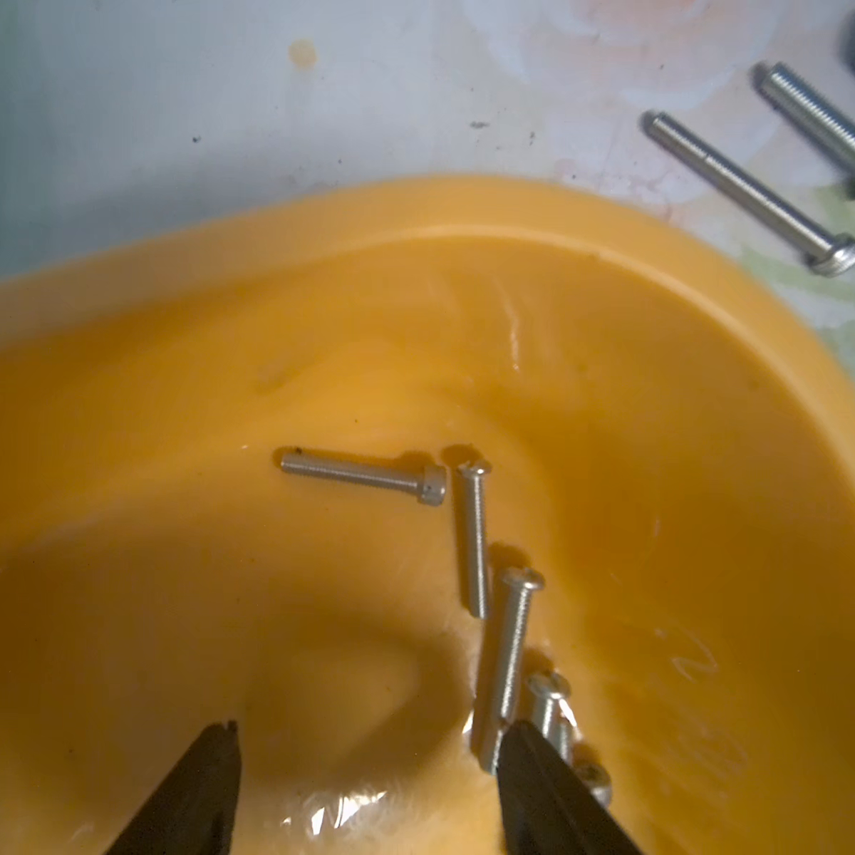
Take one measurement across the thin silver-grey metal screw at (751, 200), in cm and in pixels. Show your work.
Physical size ≈ 5.7 cm
Edge pixels: (645, 130), (851, 266)
Size in the image = √((851 - 645)² + (266 - 130)²) = 247 px
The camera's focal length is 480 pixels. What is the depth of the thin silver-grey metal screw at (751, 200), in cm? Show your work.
Distance = focal length × physical size / size in the image = 480 × 5.7 / 247 = 11.1 cm
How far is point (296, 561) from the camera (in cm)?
10.5
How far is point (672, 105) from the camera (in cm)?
11.2
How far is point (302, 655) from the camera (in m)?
0.105
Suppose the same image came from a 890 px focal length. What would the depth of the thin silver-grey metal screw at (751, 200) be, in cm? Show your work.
Distance = focal length × physical size / size in the image = 890 × 5.7 / 247 = 20.5 cm
